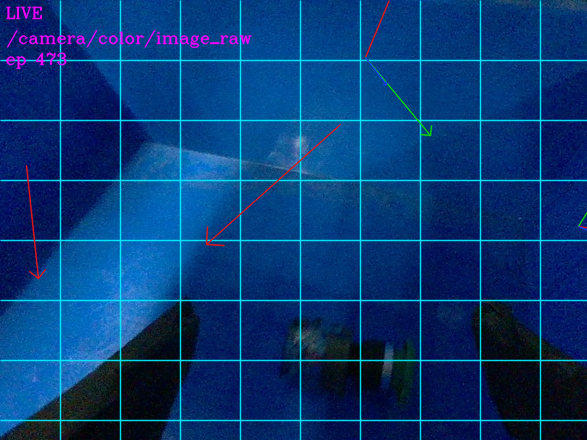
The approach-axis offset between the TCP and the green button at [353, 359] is eighty-three millimetres.
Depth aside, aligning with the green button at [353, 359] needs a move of twenty-three millimetres right and one hundred twenty millimetres down.
